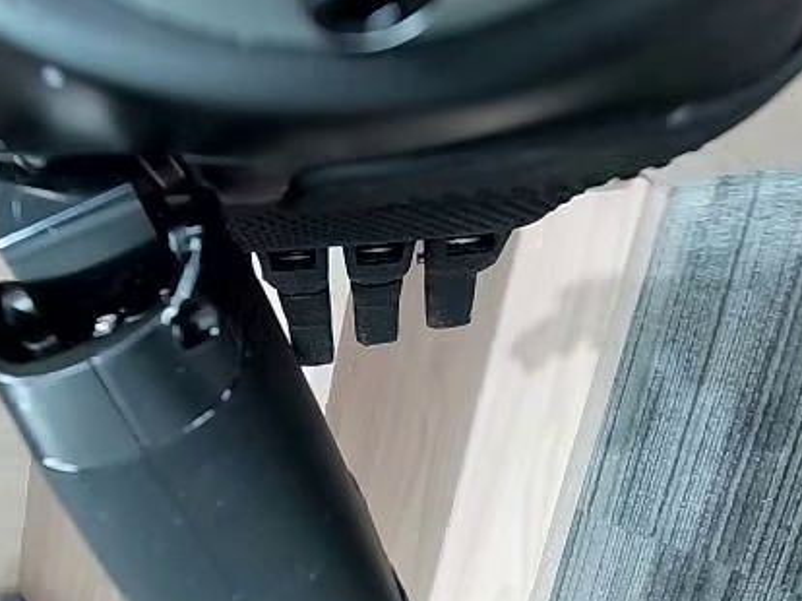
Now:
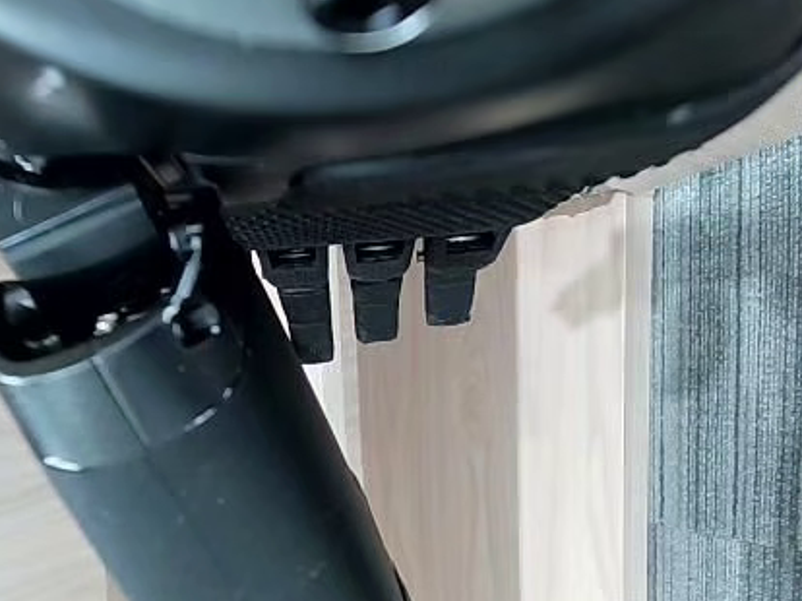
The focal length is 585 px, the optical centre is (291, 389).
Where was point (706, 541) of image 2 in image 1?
[625, 535]
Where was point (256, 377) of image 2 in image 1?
on the gripper
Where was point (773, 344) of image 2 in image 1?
[741, 362]
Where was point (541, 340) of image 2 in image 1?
[526, 310]
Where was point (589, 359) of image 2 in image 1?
[568, 339]
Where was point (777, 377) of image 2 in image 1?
[736, 394]
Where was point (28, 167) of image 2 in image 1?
on the gripper
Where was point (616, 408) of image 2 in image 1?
[581, 391]
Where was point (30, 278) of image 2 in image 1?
on the gripper
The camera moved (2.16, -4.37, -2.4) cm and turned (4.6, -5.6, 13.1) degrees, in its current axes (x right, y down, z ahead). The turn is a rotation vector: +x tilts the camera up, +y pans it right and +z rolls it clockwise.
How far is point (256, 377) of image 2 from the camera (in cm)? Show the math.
Same point in image 1: it moves with the camera, so can't triangulate
Depth: about 6.1 cm
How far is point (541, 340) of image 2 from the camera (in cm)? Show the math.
Same point in image 1: (526, 310)
Lens distortion: small
With the camera's turn undone = (526, 310) rotated by (-4.6, 5.6, -13.1) degrees = (572, 295)
Parallax in y = 295 - 340 = -45 px
Pixels from centre = 295 - 389 = -94 px
Depth = (focal length * move down - pixels from centre * move ahead) / parallax = (585 * (-4.37) - (-94) * (-2.4)) / (-45) = (-2556.45 - 225.6) / (-45) = -2782.05 / (-45) = 61.8 cm
